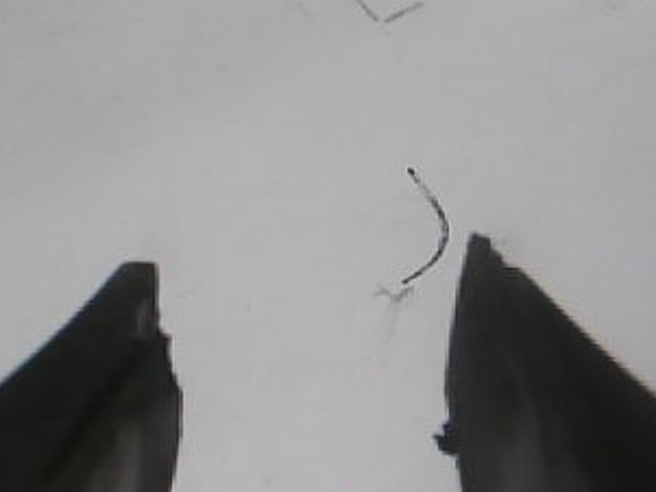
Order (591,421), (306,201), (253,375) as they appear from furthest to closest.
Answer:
1. (306,201)
2. (253,375)
3. (591,421)

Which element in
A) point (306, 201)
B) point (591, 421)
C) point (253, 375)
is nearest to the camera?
point (591, 421)

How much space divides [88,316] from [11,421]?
0.074ft

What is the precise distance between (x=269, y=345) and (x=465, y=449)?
225 mm

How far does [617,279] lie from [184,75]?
16.5 centimetres

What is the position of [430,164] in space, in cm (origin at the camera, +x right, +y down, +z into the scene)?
(3.5, -2.8, 36.6)

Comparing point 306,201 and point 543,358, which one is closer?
point 543,358

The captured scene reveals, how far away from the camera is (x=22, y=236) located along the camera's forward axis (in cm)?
35.8

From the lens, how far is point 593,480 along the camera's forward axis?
0.083 meters

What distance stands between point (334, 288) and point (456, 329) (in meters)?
0.225

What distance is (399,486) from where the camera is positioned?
0.325 metres

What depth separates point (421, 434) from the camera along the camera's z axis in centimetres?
33.0

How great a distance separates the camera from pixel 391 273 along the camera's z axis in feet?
1.151

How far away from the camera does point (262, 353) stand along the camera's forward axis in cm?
34.1

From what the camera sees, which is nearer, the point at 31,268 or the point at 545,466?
the point at 545,466

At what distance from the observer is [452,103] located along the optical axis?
0.375 metres

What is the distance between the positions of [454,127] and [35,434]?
0.299m

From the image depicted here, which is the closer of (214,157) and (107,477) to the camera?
(107,477)

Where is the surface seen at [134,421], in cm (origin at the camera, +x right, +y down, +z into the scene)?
(-1.8, 1.6, 10.2)

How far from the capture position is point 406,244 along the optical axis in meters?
0.354

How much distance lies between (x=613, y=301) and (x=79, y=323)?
0.264 m

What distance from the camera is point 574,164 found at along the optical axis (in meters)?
0.365

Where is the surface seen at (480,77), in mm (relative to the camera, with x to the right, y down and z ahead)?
(55, -60, 379)
